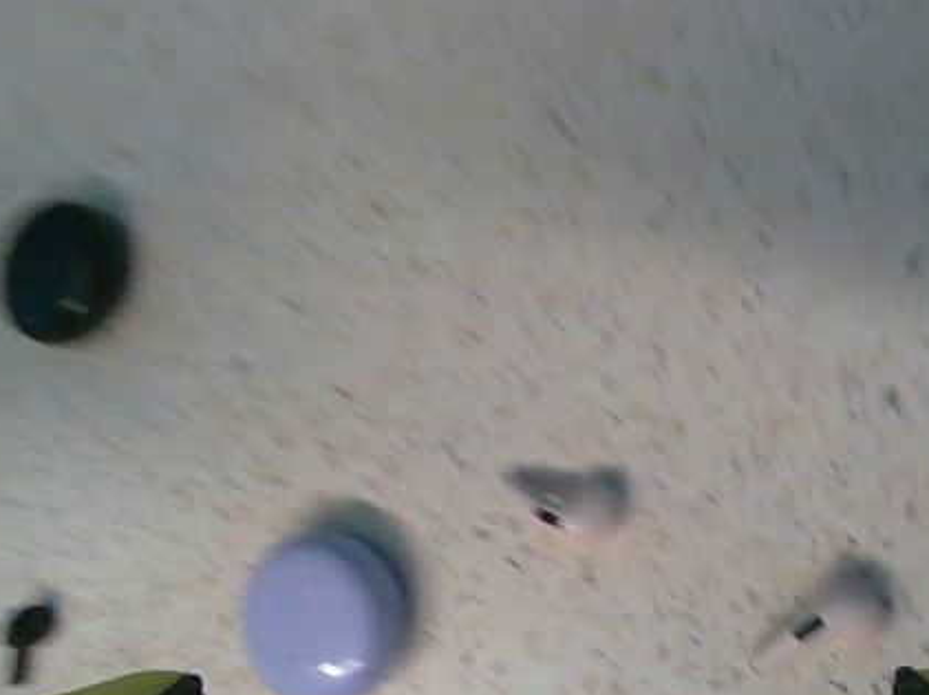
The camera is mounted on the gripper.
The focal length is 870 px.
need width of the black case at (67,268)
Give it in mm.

41 mm.

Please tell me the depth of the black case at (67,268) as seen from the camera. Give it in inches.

10.9 in.

